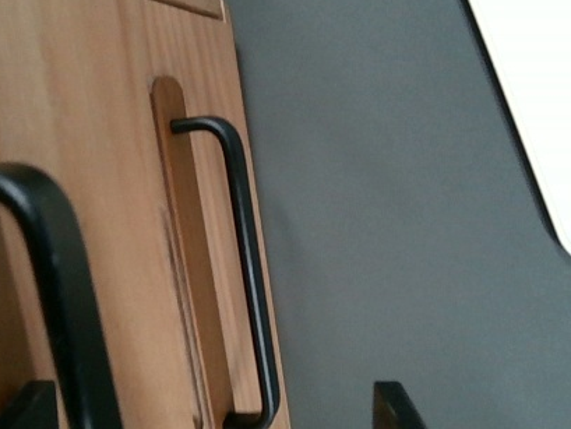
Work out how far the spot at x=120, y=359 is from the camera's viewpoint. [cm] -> roughly 19.6 cm
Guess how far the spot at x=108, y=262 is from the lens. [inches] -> roughly 7.7 in
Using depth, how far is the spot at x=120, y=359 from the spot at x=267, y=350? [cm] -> roughly 9.5 cm
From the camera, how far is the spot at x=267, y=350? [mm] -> roughly 275 mm
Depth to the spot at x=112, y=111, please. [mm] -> roughly 210 mm
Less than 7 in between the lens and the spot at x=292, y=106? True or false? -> false
